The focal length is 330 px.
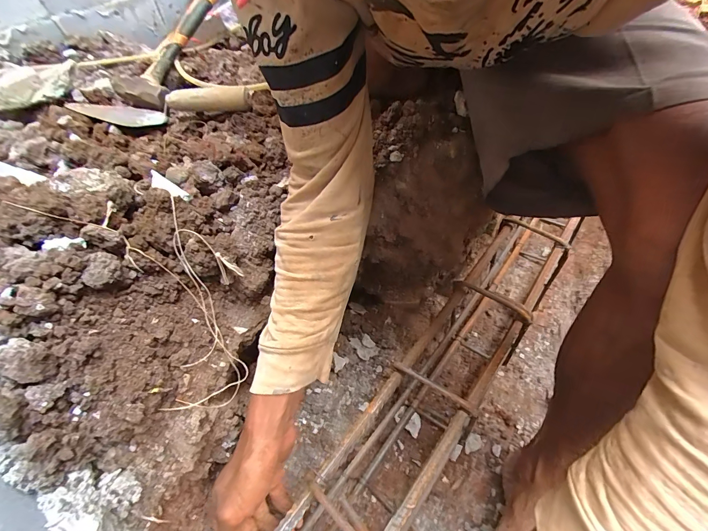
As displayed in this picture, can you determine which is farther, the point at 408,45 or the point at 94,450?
the point at 94,450

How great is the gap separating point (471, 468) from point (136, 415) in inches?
19.77

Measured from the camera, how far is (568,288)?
73.9cm

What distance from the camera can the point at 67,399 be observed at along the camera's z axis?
285 mm

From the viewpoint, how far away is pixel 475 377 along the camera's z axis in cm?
65.2

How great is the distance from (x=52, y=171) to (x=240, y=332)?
0.390m

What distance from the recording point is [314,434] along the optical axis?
460mm

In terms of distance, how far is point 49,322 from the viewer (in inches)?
11.43

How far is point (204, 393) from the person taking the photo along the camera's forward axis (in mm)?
373

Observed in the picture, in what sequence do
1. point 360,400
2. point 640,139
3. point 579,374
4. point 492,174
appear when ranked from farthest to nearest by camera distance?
point 360,400, point 492,174, point 579,374, point 640,139

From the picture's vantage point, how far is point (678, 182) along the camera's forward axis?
0.716ft

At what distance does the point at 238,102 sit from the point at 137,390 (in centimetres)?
43.1

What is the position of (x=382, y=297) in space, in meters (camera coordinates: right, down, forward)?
(0.047, 0.052, 0.544)

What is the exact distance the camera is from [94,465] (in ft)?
0.973

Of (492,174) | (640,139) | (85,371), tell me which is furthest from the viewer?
(492,174)

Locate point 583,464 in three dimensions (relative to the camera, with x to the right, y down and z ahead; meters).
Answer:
(0.164, 0.142, 0.239)

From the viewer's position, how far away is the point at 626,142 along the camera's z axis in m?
0.253

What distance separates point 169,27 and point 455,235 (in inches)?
42.91

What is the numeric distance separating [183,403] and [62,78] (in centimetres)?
70.6

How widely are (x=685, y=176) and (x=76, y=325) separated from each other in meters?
0.487

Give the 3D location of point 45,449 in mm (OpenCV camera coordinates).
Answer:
(-241, 144, 262)

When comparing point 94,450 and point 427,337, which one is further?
point 427,337

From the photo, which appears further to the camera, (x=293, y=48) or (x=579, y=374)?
(x=579, y=374)
